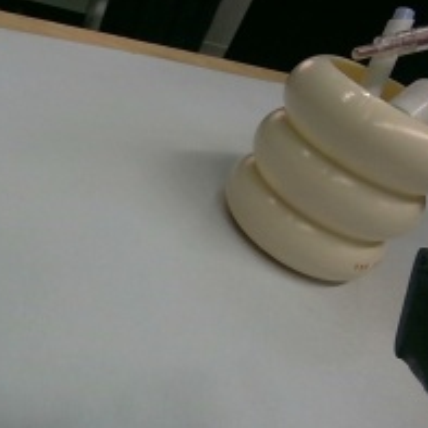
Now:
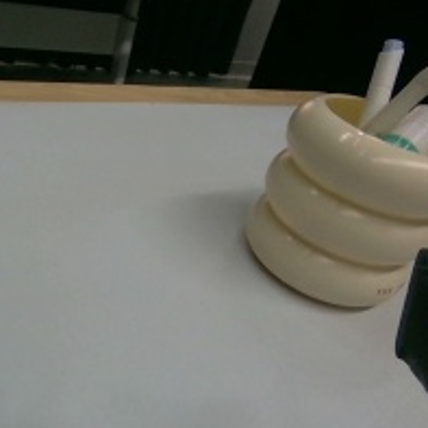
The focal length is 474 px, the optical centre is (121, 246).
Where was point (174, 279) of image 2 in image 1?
[149, 232]
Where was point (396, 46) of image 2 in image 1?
[407, 15]
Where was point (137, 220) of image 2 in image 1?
[112, 167]
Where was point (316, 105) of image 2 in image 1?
[318, 62]
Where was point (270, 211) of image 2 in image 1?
[255, 172]
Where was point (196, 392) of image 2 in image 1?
[168, 351]
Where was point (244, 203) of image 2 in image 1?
[222, 166]
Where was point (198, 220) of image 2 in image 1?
[175, 176]
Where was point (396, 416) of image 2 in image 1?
[364, 392]
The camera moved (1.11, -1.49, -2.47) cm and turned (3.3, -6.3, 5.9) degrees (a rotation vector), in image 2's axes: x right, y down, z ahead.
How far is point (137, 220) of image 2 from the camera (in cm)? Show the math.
Match in image 1: (112, 167)
Lens distortion: small
Corrected for the turn = (112, 167) rotated by (-3.3, 6.3, -5.9) degrees = (157, 193)
Disparity in y = 193 − 220 = -27 px
Pixels from centre = 193 − 246 = -53 px
Depth = (focal length × move down − pixels from centre × move ahead) ÷ disparity = (474 × (-1.49) − (-53) × (-2.47)) ÷ (-27) = (-706.26 − 130.91) ÷ (-27) = -837.17 ÷ (-27) = 31.0 cm
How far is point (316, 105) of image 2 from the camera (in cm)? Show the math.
Match in image 1: (318, 62)
Lens distortion: small
Corrected for the turn = (318, 62) rotated by (-3.3, 6.3, -5.9) degrees = (357, 62)
Disparity in y = 62 − 105 = -43 px
Pixels from centre = 62 − 246 = -184 px
Depth = (focal length × move down − pixels from centre × move ahead) ÷ disparity = (474 × (-1.49) − (-184) × (-2.47)) ÷ (-43) = (-706.26 − 454.48) ÷ (-43) = -1160.74 ÷ (-43) = 27.0 cm
